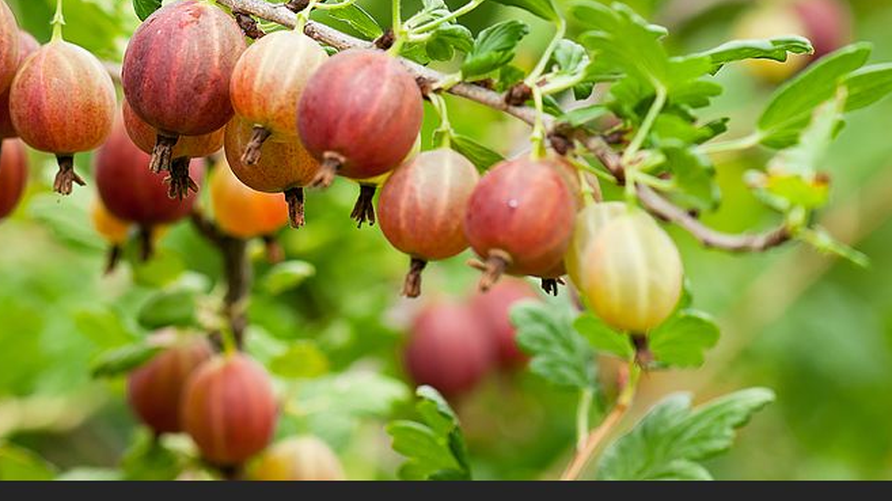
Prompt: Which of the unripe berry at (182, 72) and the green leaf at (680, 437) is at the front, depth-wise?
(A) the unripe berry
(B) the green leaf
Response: (A) the unripe berry

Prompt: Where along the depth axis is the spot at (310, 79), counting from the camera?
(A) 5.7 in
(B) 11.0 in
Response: (B) 11.0 in

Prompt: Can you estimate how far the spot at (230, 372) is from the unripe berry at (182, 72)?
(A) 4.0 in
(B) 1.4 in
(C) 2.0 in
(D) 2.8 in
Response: (A) 4.0 in

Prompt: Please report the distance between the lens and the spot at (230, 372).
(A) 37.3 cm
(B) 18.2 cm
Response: (A) 37.3 cm

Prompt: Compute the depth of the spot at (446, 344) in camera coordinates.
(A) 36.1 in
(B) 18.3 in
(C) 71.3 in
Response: (B) 18.3 in

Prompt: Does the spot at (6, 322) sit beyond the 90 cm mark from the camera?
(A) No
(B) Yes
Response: (A) No

